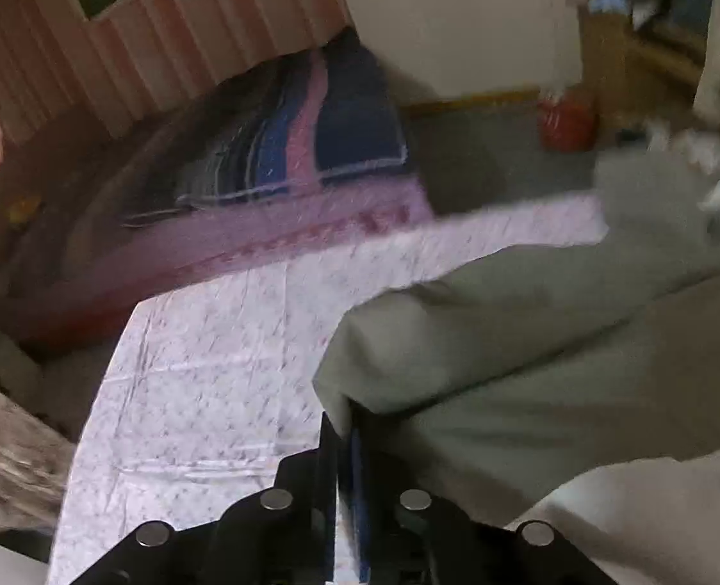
Along the viewing direction, how far away is point (194, 223)?
Answer:
4 ft
what is distance of point (267, 130) to the camera
Answer:
4 ft
Between point (292, 309) and point (229, 20), what's closest to the camera?
Answer:
Point (292, 309)
Could you figure out which of point (149, 285) and point (171, 418) is farther away?
Answer:
Point (149, 285)
Is point (129, 191) more than 1.9 ft from where the picture was taken? Return a boolean.
Answer:
True
Straight-line distance, point (129, 191) to point (229, 20)?
Answer:
6 ft
